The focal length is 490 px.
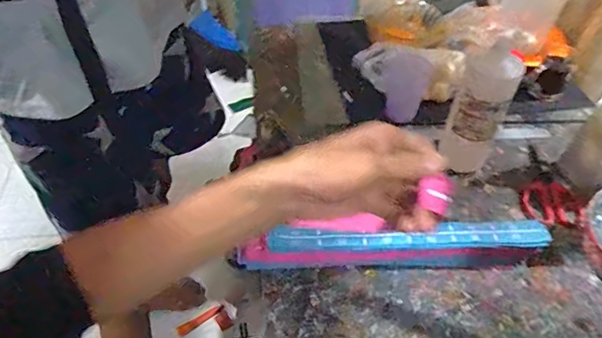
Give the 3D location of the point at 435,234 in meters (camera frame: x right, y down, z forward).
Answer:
(0.187, 0.091, 0.685)

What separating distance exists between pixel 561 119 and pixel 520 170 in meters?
0.187

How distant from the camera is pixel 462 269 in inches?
28.17

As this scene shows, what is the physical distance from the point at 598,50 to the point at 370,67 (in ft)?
1.594

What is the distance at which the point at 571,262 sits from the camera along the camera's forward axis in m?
0.738

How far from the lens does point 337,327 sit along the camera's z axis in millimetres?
647

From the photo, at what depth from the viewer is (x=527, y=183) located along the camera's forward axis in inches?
32.48

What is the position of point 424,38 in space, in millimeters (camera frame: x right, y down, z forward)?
(267, -282, 1054)

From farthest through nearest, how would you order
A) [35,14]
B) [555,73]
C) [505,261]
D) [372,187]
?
[555,73], [505,261], [35,14], [372,187]

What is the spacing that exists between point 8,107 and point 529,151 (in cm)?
82.1

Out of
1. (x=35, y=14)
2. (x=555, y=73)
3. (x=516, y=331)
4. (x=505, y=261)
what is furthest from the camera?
(x=555, y=73)

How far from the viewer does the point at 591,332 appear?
65.7 cm

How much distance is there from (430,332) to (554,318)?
17.6 cm

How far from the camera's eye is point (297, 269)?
0.690 m

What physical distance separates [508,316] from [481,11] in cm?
62.5

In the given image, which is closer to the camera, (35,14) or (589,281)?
(35,14)

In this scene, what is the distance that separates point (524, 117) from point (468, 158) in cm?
20.0

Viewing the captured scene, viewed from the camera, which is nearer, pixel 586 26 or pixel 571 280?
pixel 571 280

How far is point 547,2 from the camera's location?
997 millimetres

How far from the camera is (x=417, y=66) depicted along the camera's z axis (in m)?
0.917

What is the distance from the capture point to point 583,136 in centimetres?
78.0

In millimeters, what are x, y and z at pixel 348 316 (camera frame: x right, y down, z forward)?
(63, 197, 660)

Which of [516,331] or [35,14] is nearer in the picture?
[35,14]
